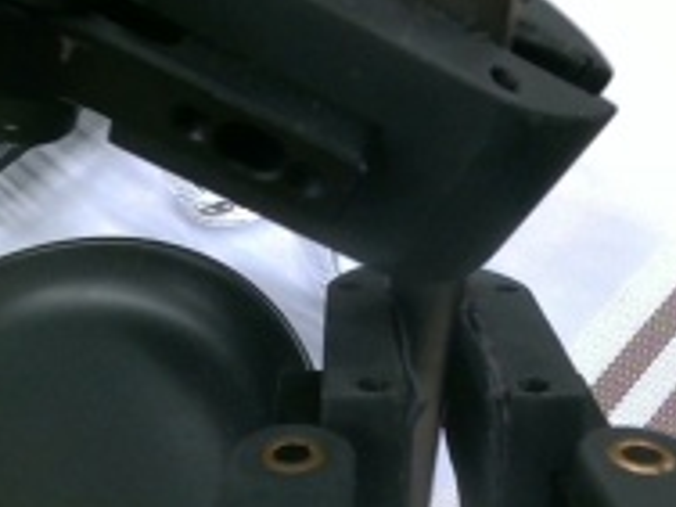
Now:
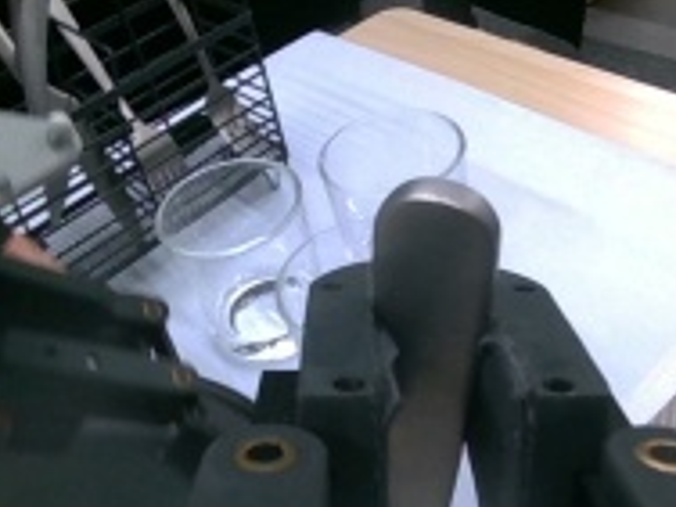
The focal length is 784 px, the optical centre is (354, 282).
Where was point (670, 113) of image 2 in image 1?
out of view
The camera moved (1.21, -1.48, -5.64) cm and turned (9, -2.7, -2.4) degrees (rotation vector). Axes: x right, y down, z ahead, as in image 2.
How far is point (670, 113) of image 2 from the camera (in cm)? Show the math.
In image 1: out of view, so can't triangulate
Depth ~ 53.9 cm
